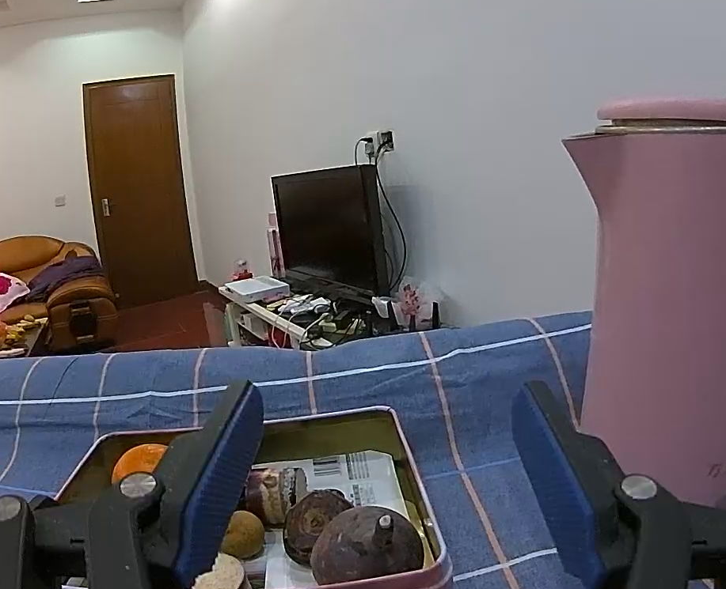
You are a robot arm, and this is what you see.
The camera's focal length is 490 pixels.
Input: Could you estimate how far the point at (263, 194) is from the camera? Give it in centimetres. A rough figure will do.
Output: Depth: 278 cm.
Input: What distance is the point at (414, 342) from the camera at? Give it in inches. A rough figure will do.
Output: 15 in, roughly.
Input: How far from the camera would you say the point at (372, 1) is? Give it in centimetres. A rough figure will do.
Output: 157 cm.
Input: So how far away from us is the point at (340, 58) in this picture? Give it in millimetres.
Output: Around 1822 mm.
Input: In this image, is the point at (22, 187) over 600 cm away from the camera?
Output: No.
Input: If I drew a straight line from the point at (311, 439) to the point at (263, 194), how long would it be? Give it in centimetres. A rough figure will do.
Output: Straight line: 262 cm.
